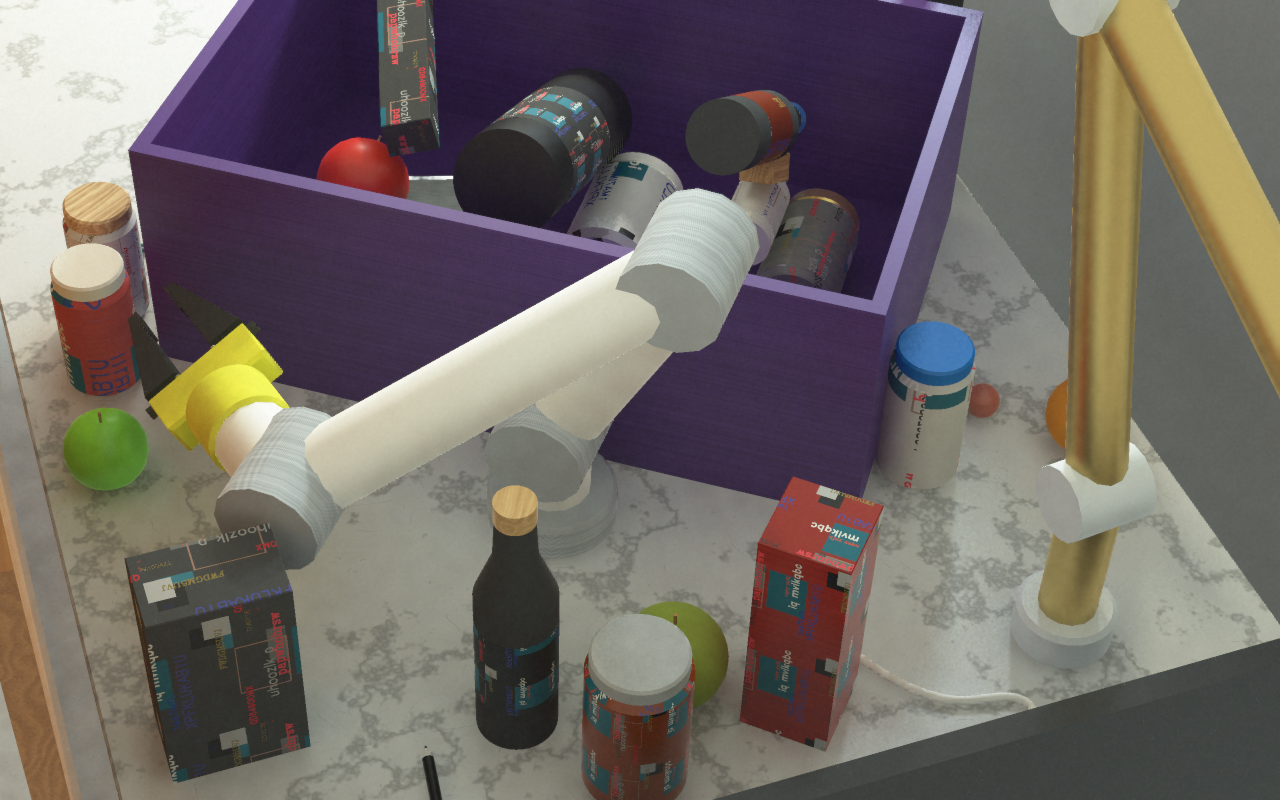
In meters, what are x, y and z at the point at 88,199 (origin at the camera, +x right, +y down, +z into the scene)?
(-0.454, -0.165, 1.880)

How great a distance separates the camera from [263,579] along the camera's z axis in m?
1.526

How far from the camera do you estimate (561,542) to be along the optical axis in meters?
1.758

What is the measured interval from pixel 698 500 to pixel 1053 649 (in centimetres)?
30.9

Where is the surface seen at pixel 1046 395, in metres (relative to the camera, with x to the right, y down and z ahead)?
(0.342, -0.004, 1.923)

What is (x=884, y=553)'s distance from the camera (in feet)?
5.876

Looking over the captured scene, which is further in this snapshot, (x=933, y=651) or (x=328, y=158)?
(x=328, y=158)

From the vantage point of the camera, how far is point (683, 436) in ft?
5.933

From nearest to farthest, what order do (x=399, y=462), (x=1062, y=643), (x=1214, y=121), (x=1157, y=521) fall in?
(x=1214, y=121) → (x=399, y=462) → (x=1062, y=643) → (x=1157, y=521)

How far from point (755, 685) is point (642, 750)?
0.121 m

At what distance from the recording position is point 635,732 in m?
1.537

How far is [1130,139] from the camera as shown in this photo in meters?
1.461

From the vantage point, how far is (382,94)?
6.232ft

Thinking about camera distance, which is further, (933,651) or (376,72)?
(376,72)

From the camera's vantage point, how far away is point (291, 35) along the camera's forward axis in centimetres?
201.6

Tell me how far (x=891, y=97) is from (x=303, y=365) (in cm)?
56.7

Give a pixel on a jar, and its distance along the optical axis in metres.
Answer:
[814, 241], 1.940 metres

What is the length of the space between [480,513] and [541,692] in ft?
0.778
